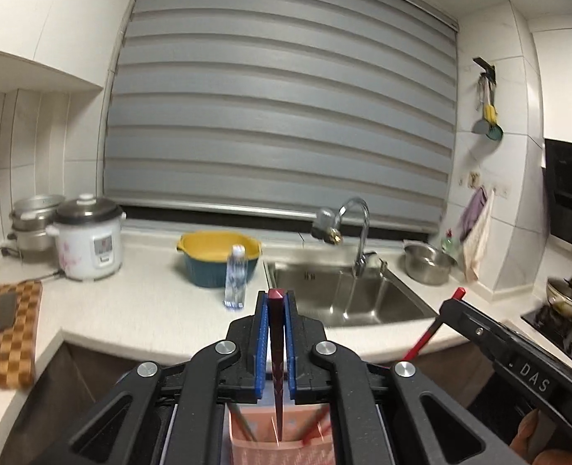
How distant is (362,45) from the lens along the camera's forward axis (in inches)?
34.90

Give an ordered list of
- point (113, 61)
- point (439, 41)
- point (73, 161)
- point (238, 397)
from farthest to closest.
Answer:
1. point (439, 41)
2. point (73, 161)
3. point (113, 61)
4. point (238, 397)

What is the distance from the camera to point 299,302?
103.8 centimetres

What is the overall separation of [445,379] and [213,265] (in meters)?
0.961

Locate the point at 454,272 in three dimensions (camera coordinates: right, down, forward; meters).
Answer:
(0.859, 0.203, 1.084)

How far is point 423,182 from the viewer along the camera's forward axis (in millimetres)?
1140

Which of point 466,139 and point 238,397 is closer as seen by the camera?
point 238,397

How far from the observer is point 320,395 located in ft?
0.217

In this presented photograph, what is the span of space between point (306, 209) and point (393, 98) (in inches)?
26.21

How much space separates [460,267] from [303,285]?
0.800 metres

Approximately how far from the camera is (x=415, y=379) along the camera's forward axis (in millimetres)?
59

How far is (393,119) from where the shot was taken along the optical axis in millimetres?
1018

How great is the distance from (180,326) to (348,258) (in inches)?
30.98

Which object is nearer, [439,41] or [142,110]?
[142,110]

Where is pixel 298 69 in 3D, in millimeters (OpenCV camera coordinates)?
(58, -658, 888)

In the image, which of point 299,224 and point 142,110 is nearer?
point 142,110

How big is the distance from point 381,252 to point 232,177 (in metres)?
0.759

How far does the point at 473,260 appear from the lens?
0.914 m

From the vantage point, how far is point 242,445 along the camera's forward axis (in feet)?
0.756

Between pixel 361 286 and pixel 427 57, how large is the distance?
1204mm

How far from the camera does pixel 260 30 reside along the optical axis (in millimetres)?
804

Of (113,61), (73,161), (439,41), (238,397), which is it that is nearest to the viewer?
(238,397)

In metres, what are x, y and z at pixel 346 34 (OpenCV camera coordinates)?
(0.280, -0.871, 0.861)
